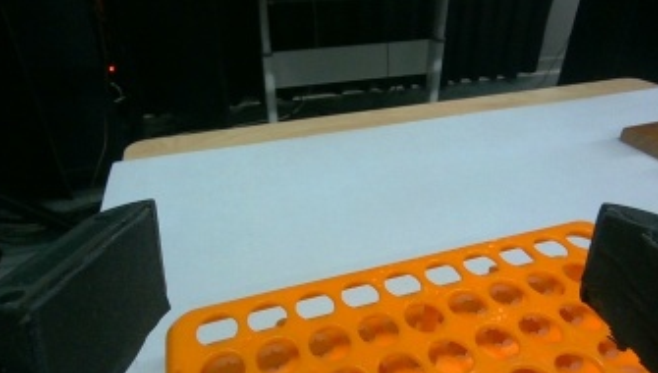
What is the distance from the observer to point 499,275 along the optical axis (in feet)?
0.703

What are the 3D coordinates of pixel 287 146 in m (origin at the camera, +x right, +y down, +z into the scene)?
(-0.044, -0.043, 0.463)

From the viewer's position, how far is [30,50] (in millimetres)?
1232

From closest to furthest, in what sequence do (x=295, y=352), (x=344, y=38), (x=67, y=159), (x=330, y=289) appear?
(x=295, y=352) → (x=330, y=289) → (x=67, y=159) → (x=344, y=38)

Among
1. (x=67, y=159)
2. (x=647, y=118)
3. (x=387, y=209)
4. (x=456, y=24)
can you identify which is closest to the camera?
(x=387, y=209)

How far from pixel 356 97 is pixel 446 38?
1.996 ft

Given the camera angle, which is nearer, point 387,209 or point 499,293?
point 499,293

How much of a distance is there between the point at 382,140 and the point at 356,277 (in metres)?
0.278

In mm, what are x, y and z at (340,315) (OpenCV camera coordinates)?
(5, 59, 195)

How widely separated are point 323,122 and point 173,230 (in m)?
0.286

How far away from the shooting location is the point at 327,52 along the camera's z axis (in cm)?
183.1

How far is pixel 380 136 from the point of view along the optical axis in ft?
1.582

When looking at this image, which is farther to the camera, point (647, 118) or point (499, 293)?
point (647, 118)

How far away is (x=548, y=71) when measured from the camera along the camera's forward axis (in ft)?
9.033

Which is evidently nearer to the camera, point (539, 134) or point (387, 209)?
point (387, 209)

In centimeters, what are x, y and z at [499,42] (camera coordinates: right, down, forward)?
(100.5, -84.8, 252.1)

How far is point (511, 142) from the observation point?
1.520 ft

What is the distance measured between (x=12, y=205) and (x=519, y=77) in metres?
2.670

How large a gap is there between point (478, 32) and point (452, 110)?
2119mm

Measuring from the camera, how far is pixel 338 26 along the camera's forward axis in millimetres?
2069

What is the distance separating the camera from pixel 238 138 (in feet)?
1.742

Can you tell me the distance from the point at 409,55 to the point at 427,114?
1.473 m

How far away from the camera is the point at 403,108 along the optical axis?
0.607 meters
